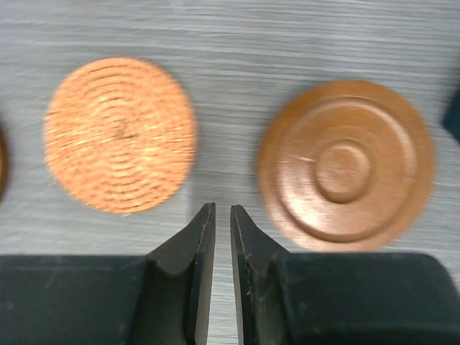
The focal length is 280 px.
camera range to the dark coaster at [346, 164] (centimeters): 17.6
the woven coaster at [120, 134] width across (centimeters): 9.8
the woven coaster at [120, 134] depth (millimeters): 177
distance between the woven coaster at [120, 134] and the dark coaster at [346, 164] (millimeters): 143
